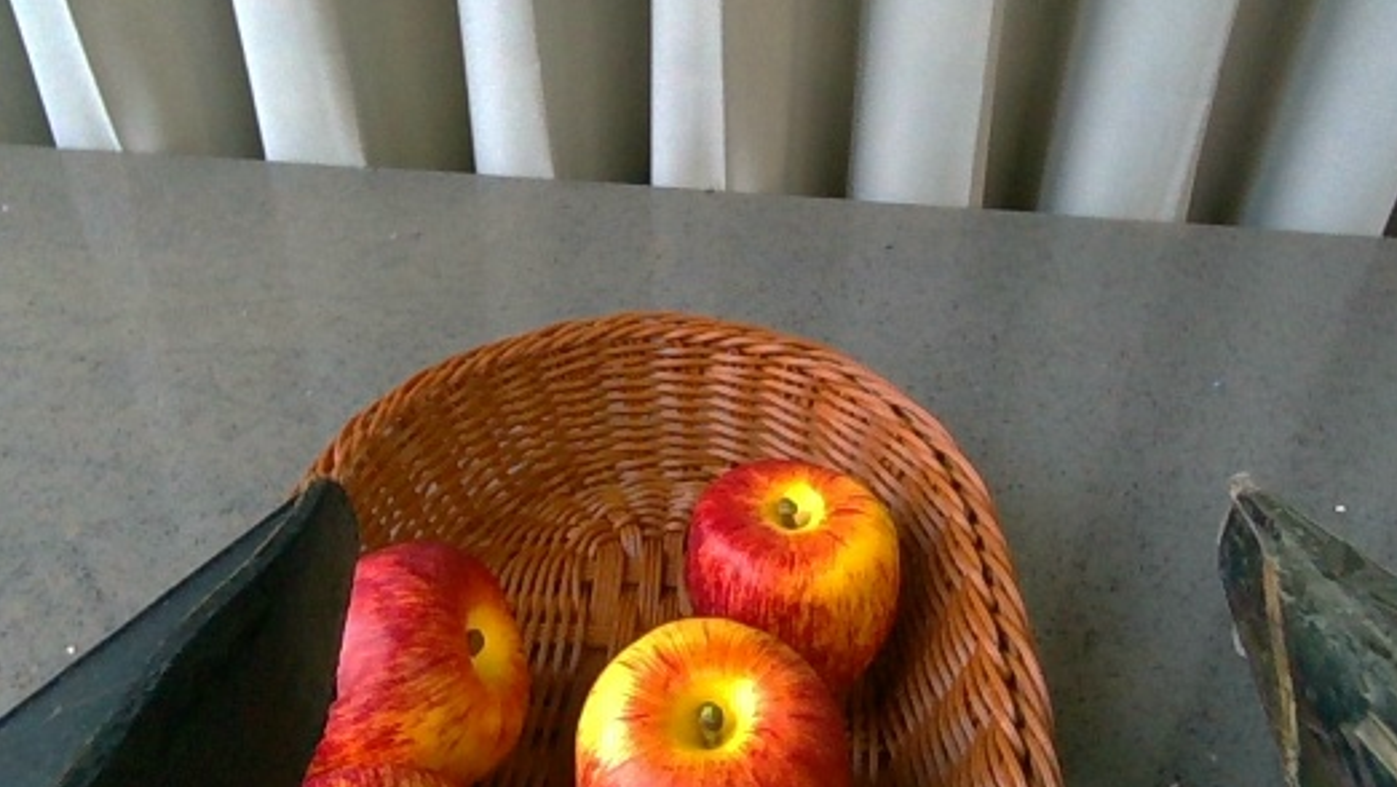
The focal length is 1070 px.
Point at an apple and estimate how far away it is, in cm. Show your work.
Pixel: (710, 734)
Opposite edges: (576, 769), (849, 769)
Apparent span = 849 − 576 = 273 px
Physical span ≈ 7.0 cm
Depth = focal length × physical span / apparent span = 1070 × 7.0 / 273 = 27.4 cm
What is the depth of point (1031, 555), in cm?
42.5
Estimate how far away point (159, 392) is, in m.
0.514
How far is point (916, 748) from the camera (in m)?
0.309
